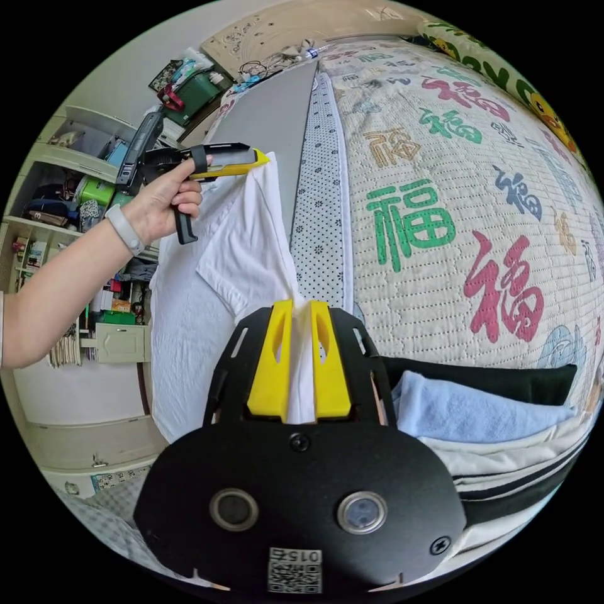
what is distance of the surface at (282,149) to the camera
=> It's about 25.5 centimeters away.
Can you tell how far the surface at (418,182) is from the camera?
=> It's roughly 15.8 centimeters from the lens.
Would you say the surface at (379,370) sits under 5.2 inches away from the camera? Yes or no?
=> Yes
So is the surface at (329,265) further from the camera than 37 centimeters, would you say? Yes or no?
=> No
